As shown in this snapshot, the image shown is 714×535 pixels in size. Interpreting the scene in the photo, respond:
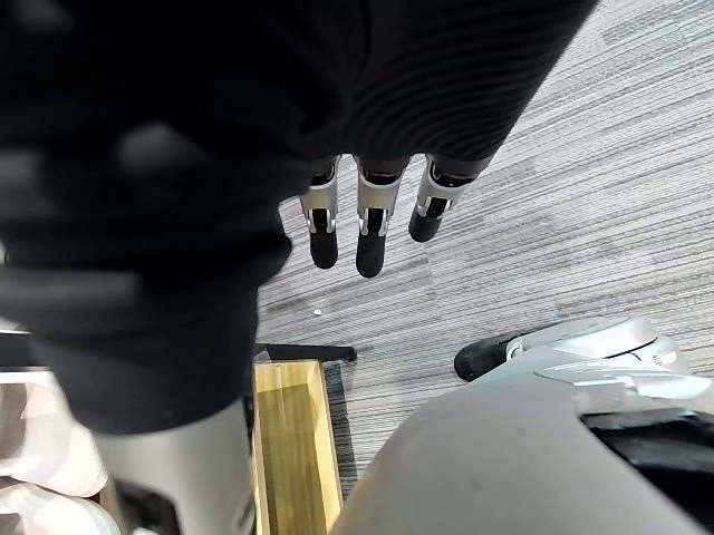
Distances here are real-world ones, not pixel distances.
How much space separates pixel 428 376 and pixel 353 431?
7.17 inches

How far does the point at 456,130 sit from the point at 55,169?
7.4 centimetres

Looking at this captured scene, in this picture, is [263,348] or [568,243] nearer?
[263,348]

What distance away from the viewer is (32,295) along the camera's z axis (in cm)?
3.9

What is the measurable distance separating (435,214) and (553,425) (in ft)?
0.386

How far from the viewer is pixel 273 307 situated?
2.499 ft

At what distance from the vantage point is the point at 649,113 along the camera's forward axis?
0.488 m

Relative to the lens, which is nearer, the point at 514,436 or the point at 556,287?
the point at 514,436

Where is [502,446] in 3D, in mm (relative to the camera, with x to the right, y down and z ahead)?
(36, 38, 77)

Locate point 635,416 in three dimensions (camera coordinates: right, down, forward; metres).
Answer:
(0.058, 0.027, 0.067)

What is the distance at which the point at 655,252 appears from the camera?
1.516 feet

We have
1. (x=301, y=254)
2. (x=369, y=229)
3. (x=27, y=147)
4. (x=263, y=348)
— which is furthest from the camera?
(x=301, y=254)

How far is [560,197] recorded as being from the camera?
0.528 m

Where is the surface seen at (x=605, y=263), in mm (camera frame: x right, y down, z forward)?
(375, -27, 487)

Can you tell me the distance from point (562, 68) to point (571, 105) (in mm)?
71

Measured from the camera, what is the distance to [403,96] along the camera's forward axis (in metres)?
0.061

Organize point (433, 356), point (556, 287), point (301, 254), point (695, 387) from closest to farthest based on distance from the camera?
point (695, 387), point (556, 287), point (433, 356), point (301, 254)

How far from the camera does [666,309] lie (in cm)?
44.7

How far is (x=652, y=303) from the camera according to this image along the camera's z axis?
455 mm

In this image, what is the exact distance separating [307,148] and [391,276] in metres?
0.588

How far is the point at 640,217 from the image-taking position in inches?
18.72

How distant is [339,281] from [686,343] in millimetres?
534

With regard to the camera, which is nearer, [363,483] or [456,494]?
[456,494]
